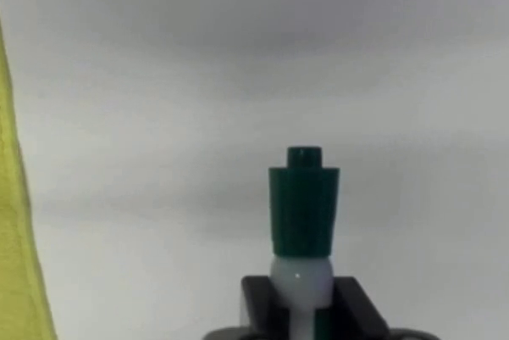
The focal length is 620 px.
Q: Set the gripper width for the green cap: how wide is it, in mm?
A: 17 mm
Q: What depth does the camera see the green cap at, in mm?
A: 160 mm
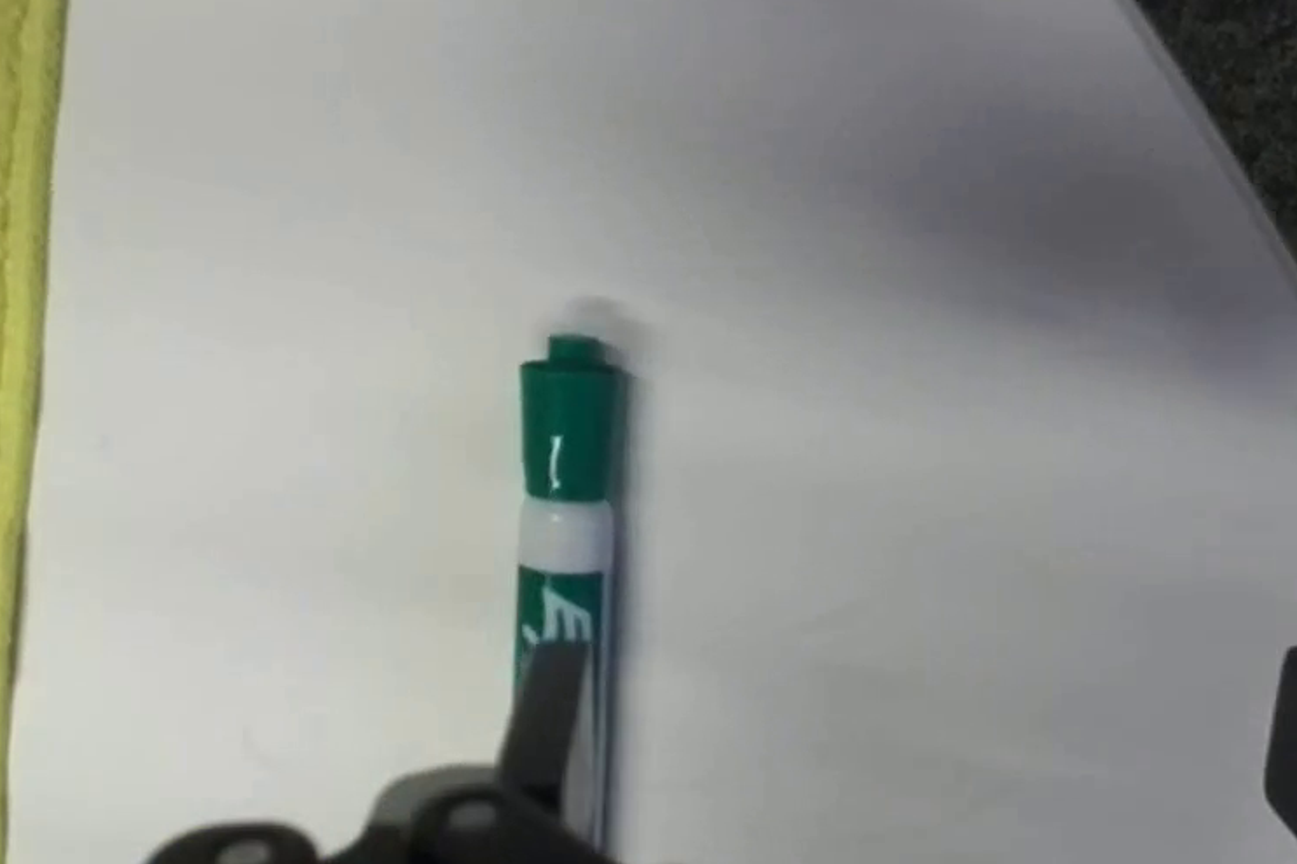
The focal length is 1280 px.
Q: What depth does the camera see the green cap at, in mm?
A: 227 mm
